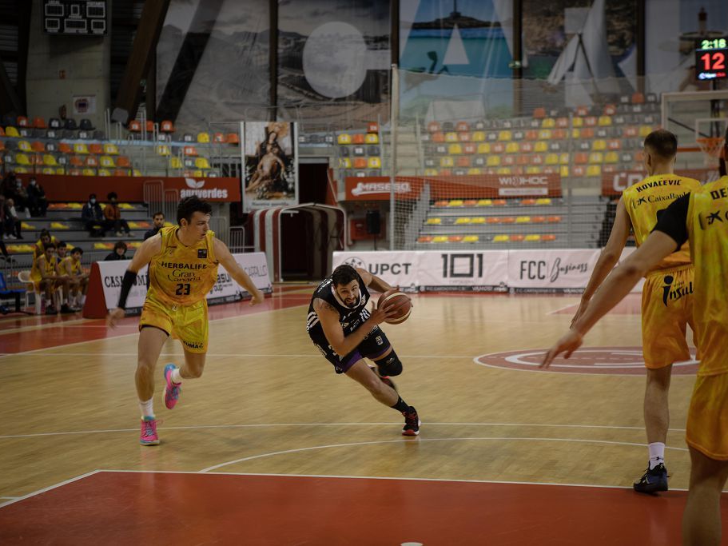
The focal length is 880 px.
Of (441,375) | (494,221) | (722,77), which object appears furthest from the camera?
(494,221)

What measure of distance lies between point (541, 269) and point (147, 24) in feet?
56.8

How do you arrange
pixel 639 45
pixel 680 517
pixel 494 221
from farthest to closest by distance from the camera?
pixel 639 45, pixel 494 221, pixel 680 517

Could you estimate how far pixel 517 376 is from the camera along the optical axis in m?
9.68

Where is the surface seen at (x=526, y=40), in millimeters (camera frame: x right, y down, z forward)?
(6483, -9293, 35284)

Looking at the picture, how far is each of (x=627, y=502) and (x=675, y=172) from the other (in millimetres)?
18042

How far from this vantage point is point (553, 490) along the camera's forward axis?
16.5ft

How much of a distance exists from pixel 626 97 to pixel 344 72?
47.2 feet

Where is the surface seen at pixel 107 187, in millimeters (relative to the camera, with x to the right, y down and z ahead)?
(-8213, -2737, 28262)

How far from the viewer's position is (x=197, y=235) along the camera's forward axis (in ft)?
22.6

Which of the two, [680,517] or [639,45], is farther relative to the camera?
[639,45]

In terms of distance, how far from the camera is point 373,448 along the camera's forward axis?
20.6 ft

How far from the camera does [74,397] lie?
8.79m

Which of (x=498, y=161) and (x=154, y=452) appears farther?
(x=498, y=161)

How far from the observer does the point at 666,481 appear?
4911 millimetres

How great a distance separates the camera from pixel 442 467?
5715mm

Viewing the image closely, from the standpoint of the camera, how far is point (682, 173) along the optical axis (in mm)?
21988

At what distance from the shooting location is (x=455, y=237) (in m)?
26.5

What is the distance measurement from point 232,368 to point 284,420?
350 cm

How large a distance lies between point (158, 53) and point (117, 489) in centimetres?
3294

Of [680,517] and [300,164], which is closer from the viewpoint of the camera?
[680,517]

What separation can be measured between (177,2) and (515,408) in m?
32.0

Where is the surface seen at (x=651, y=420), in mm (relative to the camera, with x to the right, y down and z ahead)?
(1643, 840, 5044)
